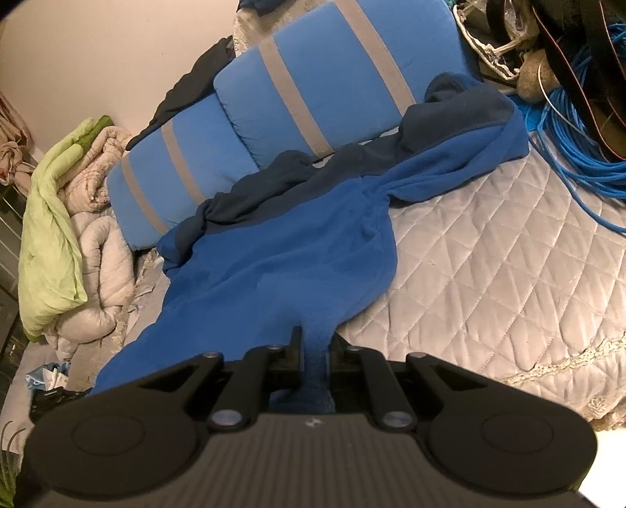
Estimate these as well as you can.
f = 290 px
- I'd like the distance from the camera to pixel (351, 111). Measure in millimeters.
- Roughly 564 millimeters.
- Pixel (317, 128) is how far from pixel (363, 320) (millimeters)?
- ~463 millimeters
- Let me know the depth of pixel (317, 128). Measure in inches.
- Somewhere near 24.1 inches.
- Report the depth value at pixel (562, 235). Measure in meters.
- 0.242 meters from the camera.
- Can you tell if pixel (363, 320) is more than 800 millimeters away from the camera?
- no
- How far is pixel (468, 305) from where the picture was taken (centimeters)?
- Depth: 27.3 centimeters.
